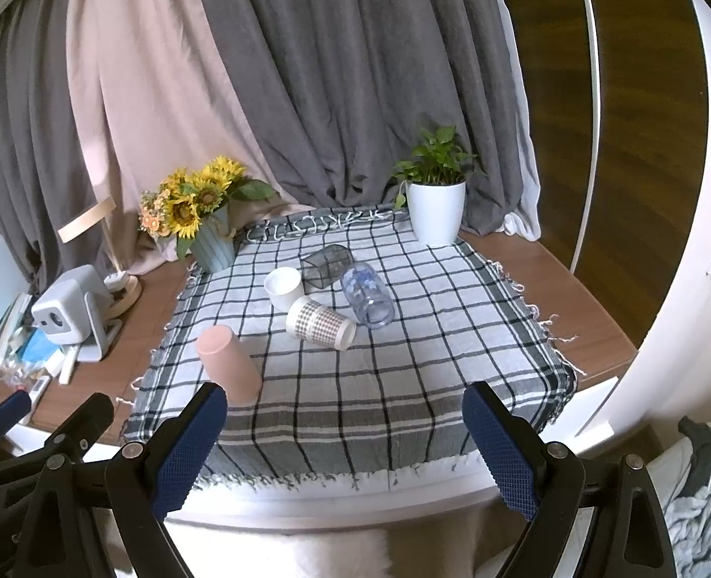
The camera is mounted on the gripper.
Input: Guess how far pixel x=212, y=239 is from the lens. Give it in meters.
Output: 0.673
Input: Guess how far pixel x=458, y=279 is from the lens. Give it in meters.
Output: 0.590
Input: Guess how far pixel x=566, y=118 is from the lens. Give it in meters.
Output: 0.457
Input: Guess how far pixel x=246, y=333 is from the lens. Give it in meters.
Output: 0.533
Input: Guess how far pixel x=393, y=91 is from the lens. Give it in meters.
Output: 0.649
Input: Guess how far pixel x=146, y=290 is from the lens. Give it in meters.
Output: 0.723
